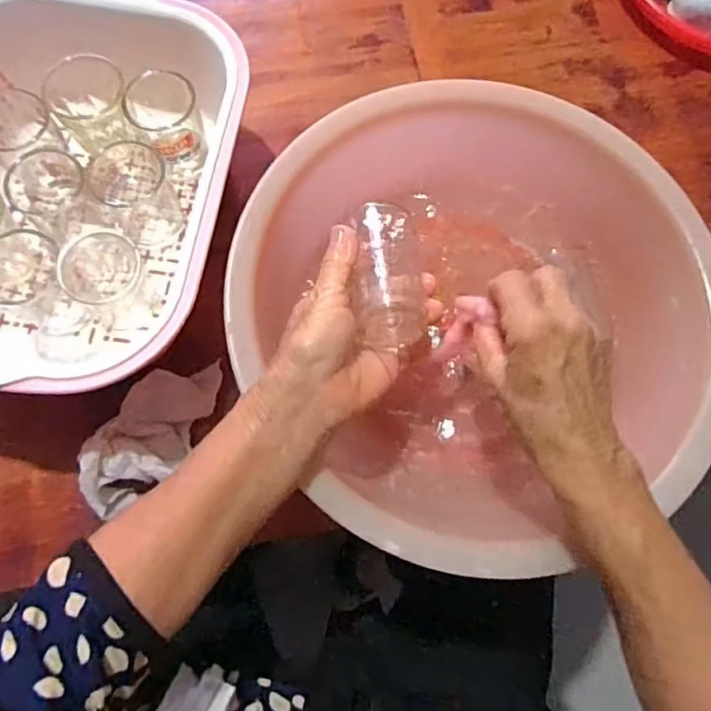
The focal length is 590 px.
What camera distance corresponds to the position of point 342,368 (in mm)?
343

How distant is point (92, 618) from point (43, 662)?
0.99 inches

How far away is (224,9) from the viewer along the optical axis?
550mm

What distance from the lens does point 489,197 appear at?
500mm

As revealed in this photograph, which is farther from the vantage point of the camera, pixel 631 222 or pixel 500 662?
pixel 500 662

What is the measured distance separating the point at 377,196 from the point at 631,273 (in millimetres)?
208

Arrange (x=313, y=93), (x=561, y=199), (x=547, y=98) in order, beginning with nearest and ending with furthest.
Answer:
1. (x=547, y=98)
2. (x=561, y=199)
3. (x=313, y=93)

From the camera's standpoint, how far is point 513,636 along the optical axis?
1.813 ft

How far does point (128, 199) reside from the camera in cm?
47.2

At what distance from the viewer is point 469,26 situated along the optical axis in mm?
562

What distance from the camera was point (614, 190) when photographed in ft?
1.468

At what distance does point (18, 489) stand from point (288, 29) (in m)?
0.470

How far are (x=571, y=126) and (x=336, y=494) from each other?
12.37 inches

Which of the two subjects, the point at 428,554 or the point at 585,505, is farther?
the point at 428,554

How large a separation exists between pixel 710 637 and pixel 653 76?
50.1 centimetres

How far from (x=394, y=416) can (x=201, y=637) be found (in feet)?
0.790

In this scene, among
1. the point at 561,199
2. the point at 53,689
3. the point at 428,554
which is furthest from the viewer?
the point at 561,199

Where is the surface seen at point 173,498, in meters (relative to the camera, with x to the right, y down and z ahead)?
(-0.094, 0.071, 0.321)

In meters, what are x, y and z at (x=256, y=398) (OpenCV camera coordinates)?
(-0.054, 0.020, 0.330)

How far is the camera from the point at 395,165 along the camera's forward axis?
480 mm

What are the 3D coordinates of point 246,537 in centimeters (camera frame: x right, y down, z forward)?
(-5.8, 9.4, 33.5)

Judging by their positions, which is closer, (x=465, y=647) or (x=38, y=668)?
(x=38, y=668)

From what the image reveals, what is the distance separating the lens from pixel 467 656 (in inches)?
21.75
